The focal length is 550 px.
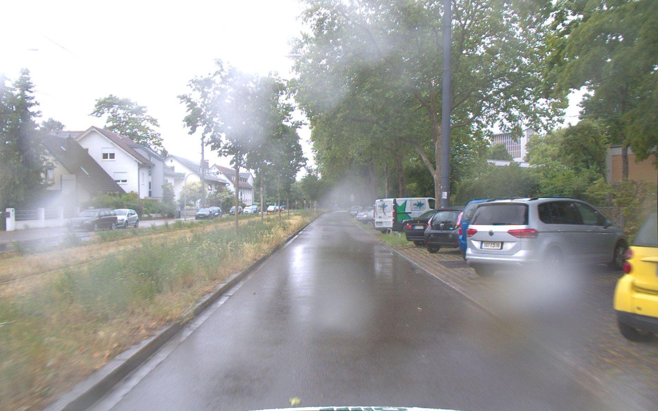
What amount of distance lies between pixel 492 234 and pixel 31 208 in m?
36.2

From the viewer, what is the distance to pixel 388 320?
24.4 feet

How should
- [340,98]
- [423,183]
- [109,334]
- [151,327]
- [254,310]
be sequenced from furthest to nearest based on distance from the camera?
[423,183], [340,98], [254,310], [151,327], [109,334]

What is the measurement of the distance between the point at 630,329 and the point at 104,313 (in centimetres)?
614

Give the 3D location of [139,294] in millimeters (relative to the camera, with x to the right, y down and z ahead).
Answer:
(-2620, 1183, 7459)

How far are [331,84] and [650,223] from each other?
77.7ft

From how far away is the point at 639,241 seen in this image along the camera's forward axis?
19.9ft

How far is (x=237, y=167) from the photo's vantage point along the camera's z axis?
1735 cm

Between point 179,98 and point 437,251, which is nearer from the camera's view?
point 179,98

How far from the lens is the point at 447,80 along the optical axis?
26169 mm

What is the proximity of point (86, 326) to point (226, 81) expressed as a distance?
12562mm

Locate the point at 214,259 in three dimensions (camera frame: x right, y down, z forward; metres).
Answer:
(-2.30, 1.05, 10.57)

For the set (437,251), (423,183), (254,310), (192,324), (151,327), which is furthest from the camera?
(423,183)

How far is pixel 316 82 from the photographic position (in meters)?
28.3

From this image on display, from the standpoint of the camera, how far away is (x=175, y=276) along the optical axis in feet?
29.7

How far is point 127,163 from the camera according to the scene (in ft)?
236

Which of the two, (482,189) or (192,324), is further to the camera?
(482,189)

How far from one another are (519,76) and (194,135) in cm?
1674

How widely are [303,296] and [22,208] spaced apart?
113ft

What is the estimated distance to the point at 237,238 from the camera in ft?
55.8

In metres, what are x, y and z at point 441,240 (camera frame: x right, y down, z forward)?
(3.39, 1.14, 17.45)

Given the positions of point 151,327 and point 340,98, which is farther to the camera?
point 340,98

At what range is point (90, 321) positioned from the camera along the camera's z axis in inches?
266
